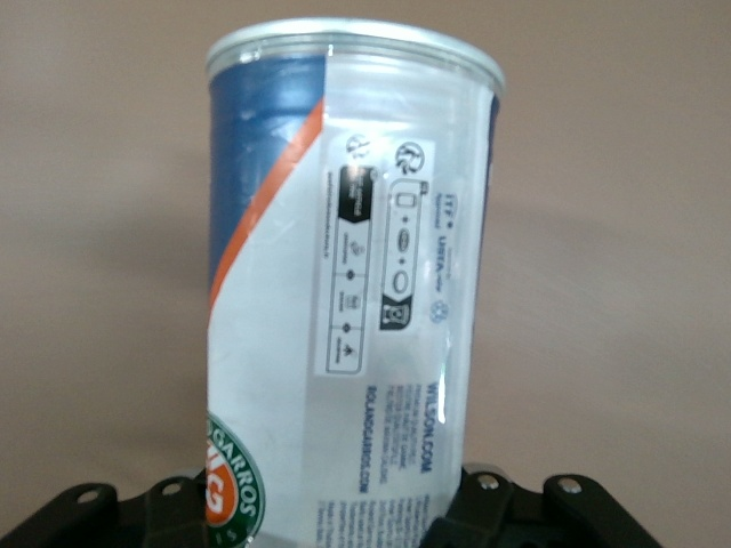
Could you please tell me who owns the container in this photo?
Sorry, I can't tell from the photo.

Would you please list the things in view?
A labelled cylindrical container and black gripper fingers.

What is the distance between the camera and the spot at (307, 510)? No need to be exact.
The camera is 8 cm from the spot at (307, 510).

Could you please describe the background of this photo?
The background is a plain, blurry, brownish-beige surface.

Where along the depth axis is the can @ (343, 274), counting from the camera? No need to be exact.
It's 8 cm away.

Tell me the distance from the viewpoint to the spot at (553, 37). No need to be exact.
Depth: 23 cm.

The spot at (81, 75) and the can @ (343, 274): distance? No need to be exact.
They're about 24 cm apart.

